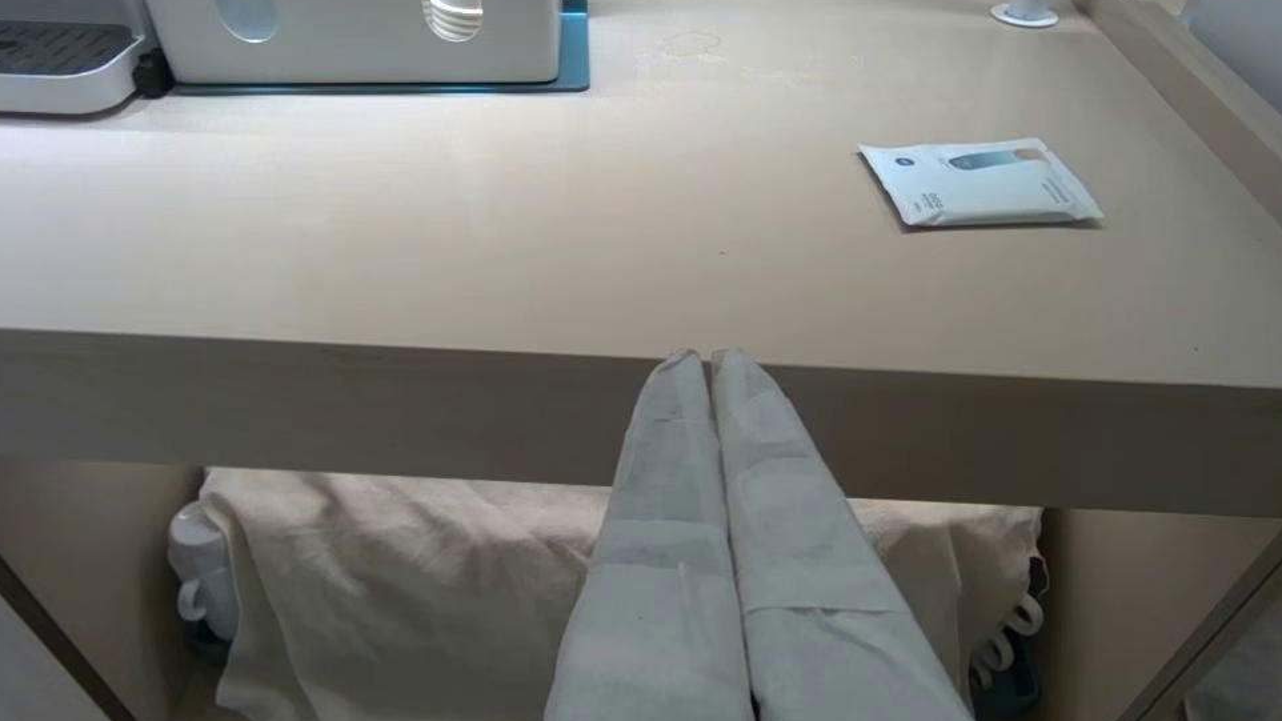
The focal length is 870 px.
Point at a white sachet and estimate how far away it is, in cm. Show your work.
Position in the image: (990, 183)
Opposite edges: (882, 184), (1077, 179)
Apparent size = √((1077 − 882)² + (184 − 179)²) = 195 px
Actual size ≈ 12.1 cm
Depth = focal length × actual size / apparent size = 870 × 12.1 / 195 = 54.0 cm
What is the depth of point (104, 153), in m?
0.55
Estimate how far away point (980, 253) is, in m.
0.49
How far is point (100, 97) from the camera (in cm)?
58.3
